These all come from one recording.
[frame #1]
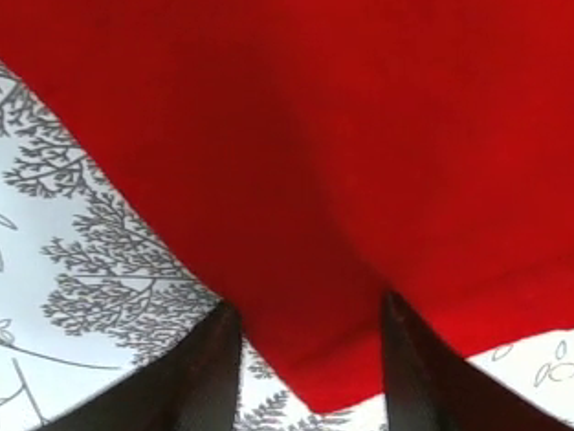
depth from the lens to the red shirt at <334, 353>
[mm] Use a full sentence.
Along the camera's viewing axis, the red shirt at <334, 353> is 158 mm out.
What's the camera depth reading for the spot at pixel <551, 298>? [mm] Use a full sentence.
The spot at pixel <551, 298> lies at roughly 149 mm from the camera.
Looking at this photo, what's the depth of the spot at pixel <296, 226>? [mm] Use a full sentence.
As far as I can tell, the spot at pixel <296, 226> is 134 mm from the camera.
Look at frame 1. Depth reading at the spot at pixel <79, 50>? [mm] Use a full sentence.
The estimated depth of the spot at pixel <79, 50> from the camera is 108 mm.
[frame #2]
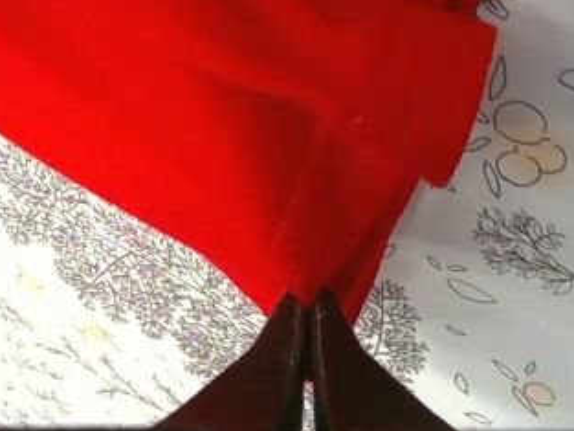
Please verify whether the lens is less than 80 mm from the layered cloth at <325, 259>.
No.
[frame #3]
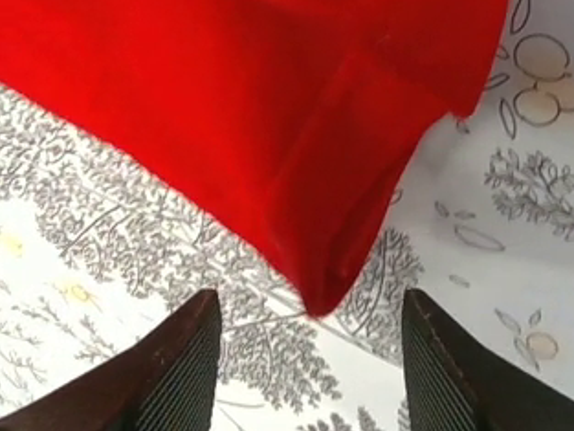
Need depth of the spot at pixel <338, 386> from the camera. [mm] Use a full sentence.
The spot at pixel <338, 386> sits 214 mm from the camera.
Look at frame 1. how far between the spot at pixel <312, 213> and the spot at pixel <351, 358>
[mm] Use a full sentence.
distance from the spot at pixel <312, 213> to the spot at pixel <351, 358> is roughly 44 mm
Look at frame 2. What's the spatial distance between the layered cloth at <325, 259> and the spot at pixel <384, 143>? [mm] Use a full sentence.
From the layered cloth at <325, 259> to the spot at pixel <384, 143> it is 38 mm.
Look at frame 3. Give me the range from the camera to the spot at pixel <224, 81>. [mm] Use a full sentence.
The spot at pixel <224, 81> is at a depth of 147 mm.
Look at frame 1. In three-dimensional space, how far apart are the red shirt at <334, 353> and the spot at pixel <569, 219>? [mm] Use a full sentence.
The segment joining the red shirt at <334, 353> and the spot at pixel <569, 219> has a length of 57 mm.
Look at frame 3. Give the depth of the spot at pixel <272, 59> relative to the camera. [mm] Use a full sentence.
The spot at pixel <272, 59> sits 139 mm from the camera.
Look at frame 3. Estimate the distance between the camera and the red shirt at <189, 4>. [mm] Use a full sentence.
The distance from the camera to the red shirt at <189, 4> comes out to 144 mm.
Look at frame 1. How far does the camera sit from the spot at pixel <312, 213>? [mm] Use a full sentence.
The spot at pixel <312, 213> appears at a camera distance of 131 mm.
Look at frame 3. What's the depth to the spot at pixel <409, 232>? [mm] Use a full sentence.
The spot at pixel <409, 232> is at a depth of 164 mm.
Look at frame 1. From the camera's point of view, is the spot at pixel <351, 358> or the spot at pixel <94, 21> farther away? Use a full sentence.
Comparing the spot at pixel <351, 358> and the spot at pixel <94, 21>, the more distant object is the spot at pixel <351, 358>.
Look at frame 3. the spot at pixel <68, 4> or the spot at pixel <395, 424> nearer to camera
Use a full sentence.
The spot at pixel <68, 4> and the spot at pixel <395, 424> differ in depth, and the closer of them is the spot at pixel <68, 4>.
